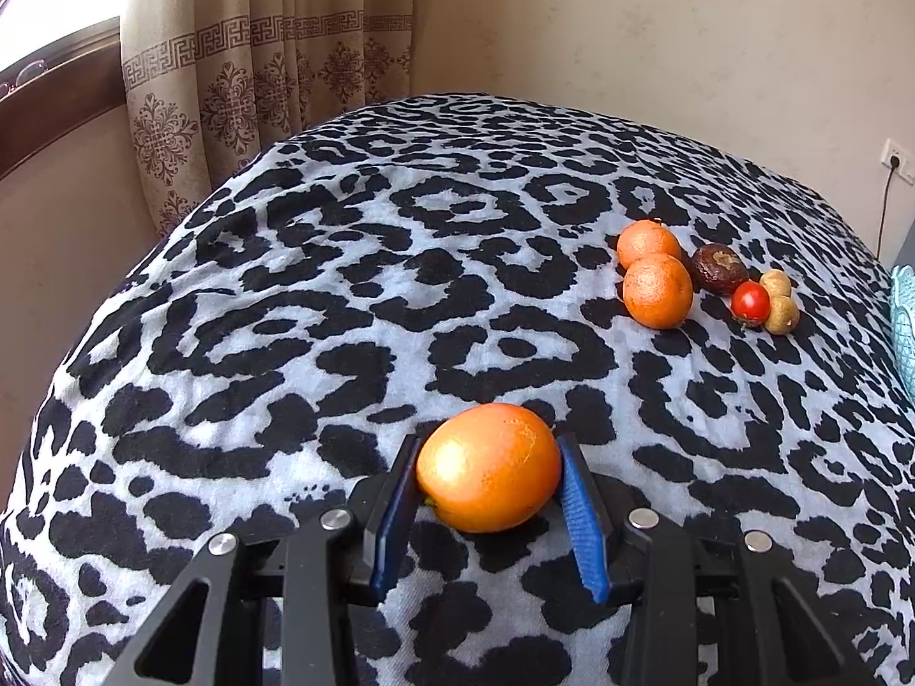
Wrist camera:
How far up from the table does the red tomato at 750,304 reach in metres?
0.022 metres
